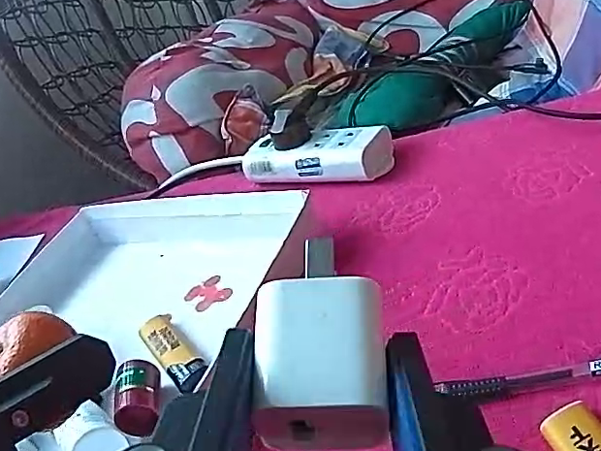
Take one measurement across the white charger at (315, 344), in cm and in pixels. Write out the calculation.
Actual size ≈ 2.5 cm
Opposite edges: (254, 344), (383, 344)
Apparent size = 383 − 254 = 129 px
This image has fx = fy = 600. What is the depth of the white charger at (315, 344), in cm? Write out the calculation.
Distance from the camera = focal length × actual size ÷ apparent size = 600 × 2.5 ÷ 129 = 11.6 cm
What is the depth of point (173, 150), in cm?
61.2
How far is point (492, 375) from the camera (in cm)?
28.3
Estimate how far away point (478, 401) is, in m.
0.27
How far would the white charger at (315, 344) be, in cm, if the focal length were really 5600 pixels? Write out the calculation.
Distance from the camera = focal length × actual size ÷ apparent size = 5600 × 2.5 ÷ 129 = 108.5 cm
